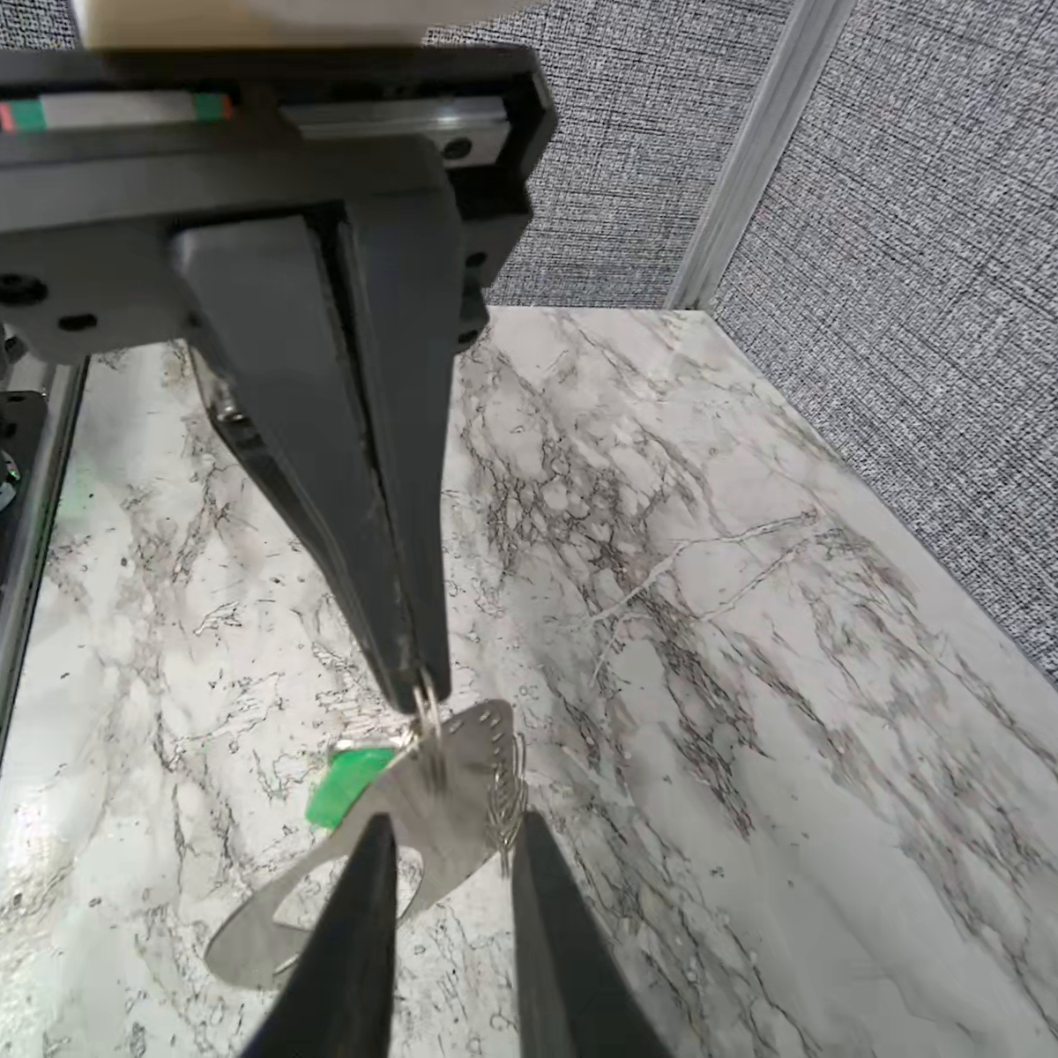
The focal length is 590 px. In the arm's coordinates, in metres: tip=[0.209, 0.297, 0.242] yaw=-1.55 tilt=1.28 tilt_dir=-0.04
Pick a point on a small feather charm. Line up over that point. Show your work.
Small feather charm: at (503, 804)
Spot straight below the gripper: (348, 1044)
Gap right in the image ≈ 0.014 m
Gap up in the image ≈ 0.014 m
Image right, in the arm's axes = (cos(yaw), sin(yaw)) = (cos(-1.55), sin(-1.55)) = (0.021, -1.000)
Image up, in the arm's axes = (-sin(yaw), cos(yaw)) = (1.000, 0.021)
Move = gap right * image right + gap up * image up = 0.014 * (0.021, -1.000) + 0.014 * (1.000, 0.021) = (0.014, -0.014) m
Target = tip + move = (0.209, 0.297) + (0.014, -0.014) = (0.223, 0.283) m
Length of the move = sqrt(0.014^2 + (-0.014)^2) = 0.01980 m
Lined up before moving (within 0.02 m)? 0.01980 < 0.02, so yes
